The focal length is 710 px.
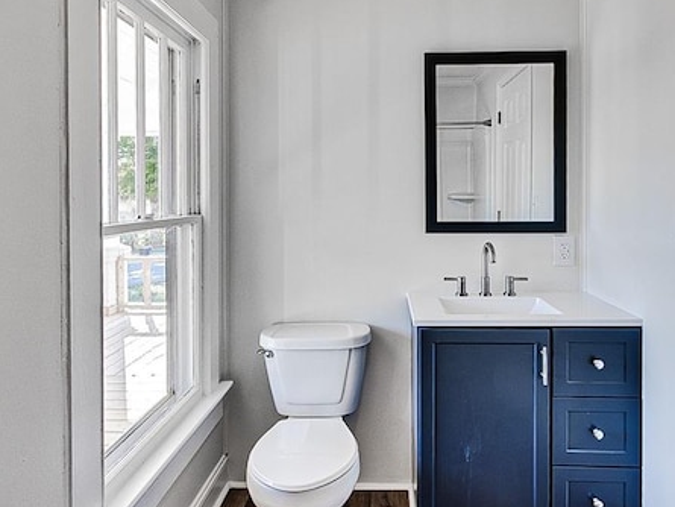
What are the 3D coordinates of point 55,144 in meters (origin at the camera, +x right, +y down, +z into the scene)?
(-0.59, -0.23, 1.49)

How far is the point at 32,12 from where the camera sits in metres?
1.39

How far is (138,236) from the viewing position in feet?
7.18

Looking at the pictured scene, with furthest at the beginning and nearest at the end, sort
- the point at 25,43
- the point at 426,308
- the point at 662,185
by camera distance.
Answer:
the point at 426,308
the point at 662,185
the point at 25,43

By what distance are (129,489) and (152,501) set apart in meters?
0.18

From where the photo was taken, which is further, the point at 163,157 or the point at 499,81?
the point at 499,81

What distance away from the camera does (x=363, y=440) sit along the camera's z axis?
3.12 m

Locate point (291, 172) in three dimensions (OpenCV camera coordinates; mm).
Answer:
(-198, -351, 3098)

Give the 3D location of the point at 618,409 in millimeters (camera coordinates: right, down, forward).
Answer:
(945, 525, 2419)

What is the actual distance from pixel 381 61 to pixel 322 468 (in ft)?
5.71

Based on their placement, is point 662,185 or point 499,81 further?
point 499,81

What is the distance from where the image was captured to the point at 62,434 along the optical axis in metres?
1.50

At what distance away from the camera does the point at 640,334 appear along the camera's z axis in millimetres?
2391

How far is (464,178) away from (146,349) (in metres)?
1.54

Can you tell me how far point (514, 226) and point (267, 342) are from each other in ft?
3.81

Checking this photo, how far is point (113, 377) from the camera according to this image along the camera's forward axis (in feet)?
6.48

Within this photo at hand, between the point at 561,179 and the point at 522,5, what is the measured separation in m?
0.75

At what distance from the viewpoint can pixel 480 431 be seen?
8.05 ft

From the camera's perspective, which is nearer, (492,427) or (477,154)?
(492,427)

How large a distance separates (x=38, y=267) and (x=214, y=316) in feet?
4.92

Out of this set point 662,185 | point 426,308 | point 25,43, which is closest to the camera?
point 25,43

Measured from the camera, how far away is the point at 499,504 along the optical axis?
8.07 ft

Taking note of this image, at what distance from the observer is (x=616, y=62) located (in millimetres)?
2640
